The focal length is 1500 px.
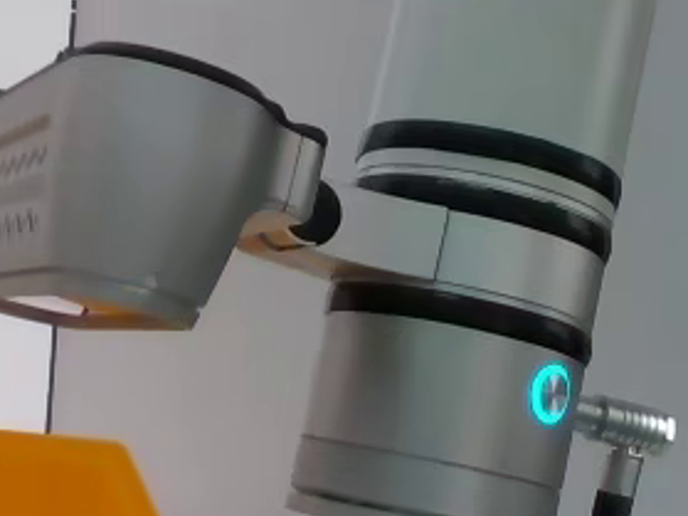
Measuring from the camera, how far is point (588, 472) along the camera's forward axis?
32.65 inches

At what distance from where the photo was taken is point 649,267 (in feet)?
2.680

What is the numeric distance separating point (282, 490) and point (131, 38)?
27.4 centimetres

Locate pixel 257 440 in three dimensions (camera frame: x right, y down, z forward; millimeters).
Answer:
(-50, 106, 873)

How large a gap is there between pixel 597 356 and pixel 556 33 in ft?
1.625

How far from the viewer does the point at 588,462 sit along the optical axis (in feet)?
2.722

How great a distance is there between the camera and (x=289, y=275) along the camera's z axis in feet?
2.840

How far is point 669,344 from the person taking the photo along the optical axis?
0.815m

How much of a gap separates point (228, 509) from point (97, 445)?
31.2cm

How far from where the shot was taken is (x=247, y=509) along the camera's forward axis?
0.875 meters

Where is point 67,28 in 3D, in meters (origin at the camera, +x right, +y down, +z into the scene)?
(-0.157, -0.130, 0.889)

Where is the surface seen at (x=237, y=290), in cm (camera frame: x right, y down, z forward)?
(-6.1, 1.9, 87.4)

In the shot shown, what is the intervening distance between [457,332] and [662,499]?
52.1 cm

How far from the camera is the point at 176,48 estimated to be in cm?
88.0

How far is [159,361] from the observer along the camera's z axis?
2.908ft

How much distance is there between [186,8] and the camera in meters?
0.877
